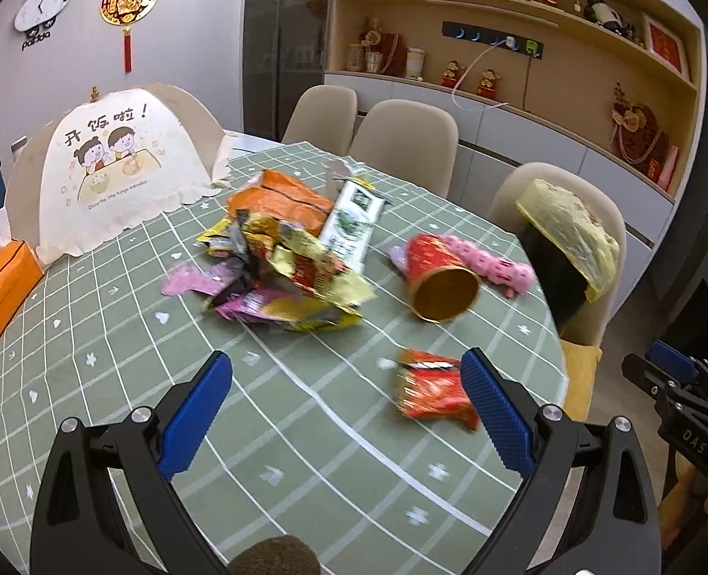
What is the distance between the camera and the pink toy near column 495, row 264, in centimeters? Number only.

34.0

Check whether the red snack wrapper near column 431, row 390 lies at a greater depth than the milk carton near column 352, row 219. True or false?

False.

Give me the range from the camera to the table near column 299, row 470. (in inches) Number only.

7.0

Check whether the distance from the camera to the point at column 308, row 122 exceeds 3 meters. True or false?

False.

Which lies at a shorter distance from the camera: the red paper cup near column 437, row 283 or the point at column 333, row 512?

point at column 333, row 512

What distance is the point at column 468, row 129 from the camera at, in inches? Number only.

37.4

